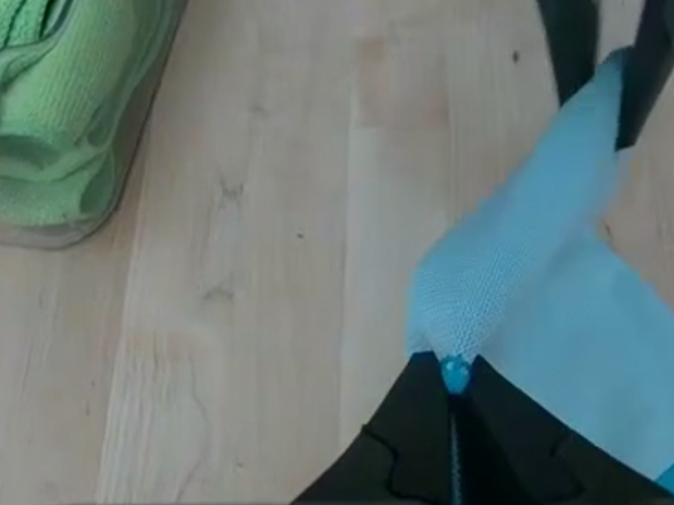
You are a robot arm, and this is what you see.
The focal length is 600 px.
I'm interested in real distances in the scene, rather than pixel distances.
A straight line from the spot at (x=449, y=100) to the spot at (x=629, y=111) would be 4.6 inches long.
From the viewpoint of this photo, the spot at (x=449, y=100) is 11.4 inches away.
A string stretched from the spot at (x=105, y=136) to the spot at (x=390, y=204) would measure 4.9 inches.
From the camera's viewpoint, the farther of the spot at (x=105, y=136) and the spot at (x=629, y=111) is the spot at (x=105, y=136).
Taking depth into account, the spot at (x=540, y=226) and the spot at (x=13, y=67) are 8.2 inches apart.
The spot at (x=13, y=67) lies at roughly 9.3 inches from the camera.
